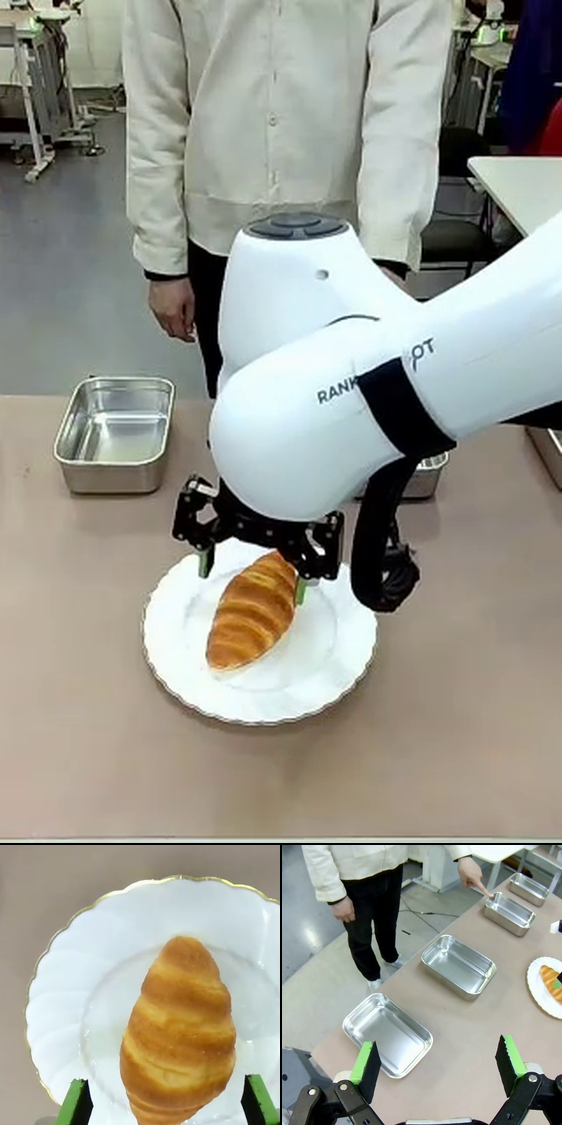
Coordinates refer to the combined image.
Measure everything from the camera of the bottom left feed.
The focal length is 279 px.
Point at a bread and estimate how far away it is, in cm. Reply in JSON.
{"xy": [178, 1033], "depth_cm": 13.8}
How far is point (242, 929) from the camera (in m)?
0.14
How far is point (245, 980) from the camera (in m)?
0.16
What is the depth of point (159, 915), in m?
0.14
